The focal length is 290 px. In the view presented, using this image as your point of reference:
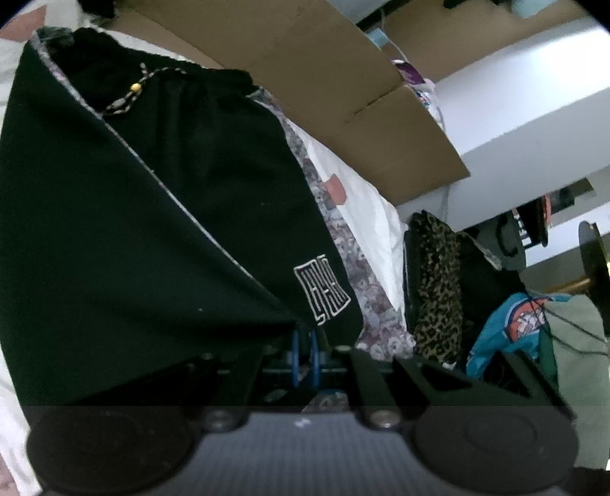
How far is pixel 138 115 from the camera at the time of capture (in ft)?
0.787

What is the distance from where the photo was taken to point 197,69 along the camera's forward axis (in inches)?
11.92

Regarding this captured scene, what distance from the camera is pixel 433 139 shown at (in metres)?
0.484

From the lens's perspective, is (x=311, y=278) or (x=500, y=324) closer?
(x=311, y=278)

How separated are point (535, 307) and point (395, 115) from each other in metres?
0.566

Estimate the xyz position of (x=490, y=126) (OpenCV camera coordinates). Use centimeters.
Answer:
(40.9, -30.2, 45.2)

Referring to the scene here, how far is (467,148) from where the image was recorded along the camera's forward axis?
487mm

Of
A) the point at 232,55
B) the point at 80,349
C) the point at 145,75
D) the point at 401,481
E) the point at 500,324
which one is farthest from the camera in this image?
the point at 500,324

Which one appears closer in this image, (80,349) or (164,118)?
(80,349)

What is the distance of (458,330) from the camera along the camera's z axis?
0.560 metres

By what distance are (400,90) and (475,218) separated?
392mm

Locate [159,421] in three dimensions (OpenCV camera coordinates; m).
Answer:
(-0.034, 0.038, 0.053)

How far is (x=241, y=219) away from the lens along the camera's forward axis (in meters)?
0.309

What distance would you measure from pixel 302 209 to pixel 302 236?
0.151 ft

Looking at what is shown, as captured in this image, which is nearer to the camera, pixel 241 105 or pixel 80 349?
pixel 80 349

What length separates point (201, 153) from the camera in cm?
29.1

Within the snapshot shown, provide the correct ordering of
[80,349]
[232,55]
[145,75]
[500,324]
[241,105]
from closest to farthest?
[80,349]
[145,75]
[241,105]
[232,55]
[500,324]

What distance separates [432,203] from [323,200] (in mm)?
326

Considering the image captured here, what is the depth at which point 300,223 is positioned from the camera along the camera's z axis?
38.1cm

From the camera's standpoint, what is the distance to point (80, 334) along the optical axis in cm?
15.3

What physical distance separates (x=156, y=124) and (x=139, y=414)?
0.305 m

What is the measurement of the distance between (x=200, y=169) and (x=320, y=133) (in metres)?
0.349

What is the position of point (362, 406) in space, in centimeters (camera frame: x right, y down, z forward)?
(1.5, 3.7, 6.5)
